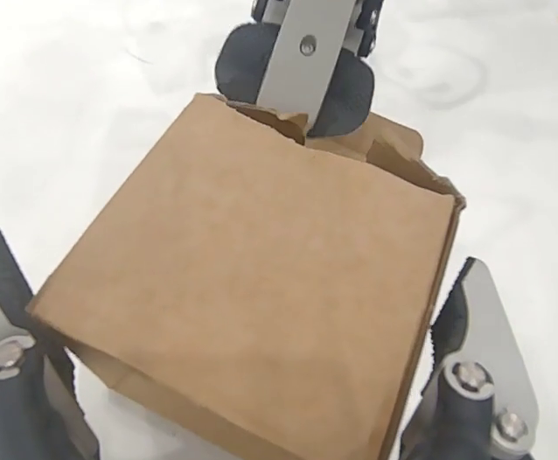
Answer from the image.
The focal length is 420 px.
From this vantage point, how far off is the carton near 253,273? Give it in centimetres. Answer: Somewhere near 9.6 cm.
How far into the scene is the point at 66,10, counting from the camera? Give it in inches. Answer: It's 10.8 in away.
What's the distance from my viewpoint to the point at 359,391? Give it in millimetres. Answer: About 85 mm from the camera.
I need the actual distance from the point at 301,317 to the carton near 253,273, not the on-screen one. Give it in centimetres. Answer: ~1.5 cm
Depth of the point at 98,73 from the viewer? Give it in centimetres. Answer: Around 24.4 cm.
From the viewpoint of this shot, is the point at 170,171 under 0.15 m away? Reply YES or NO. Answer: YES
